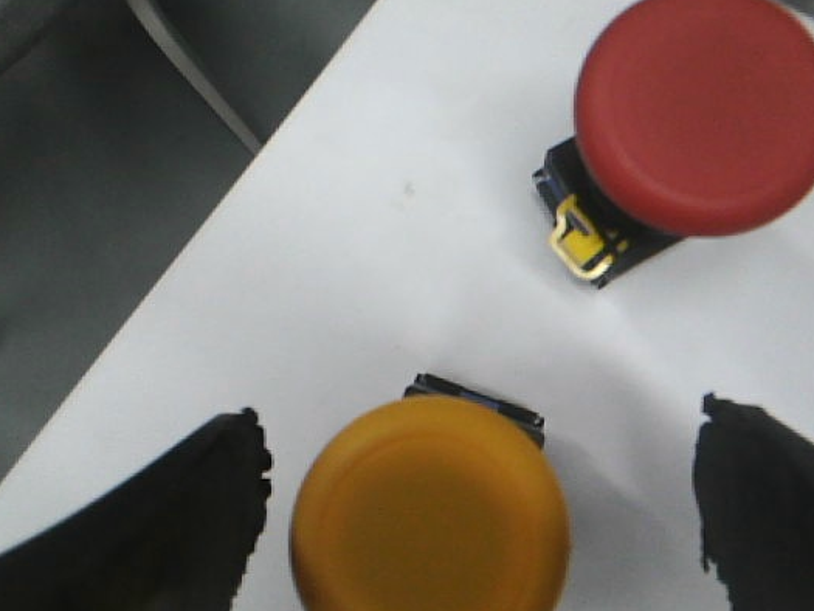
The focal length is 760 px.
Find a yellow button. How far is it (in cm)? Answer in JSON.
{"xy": [431, 531], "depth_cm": 10.2}
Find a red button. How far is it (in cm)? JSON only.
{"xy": [706, 100], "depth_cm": 11.0}
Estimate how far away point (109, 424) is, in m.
0.180
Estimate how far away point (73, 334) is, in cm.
92.2
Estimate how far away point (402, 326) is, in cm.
18.2
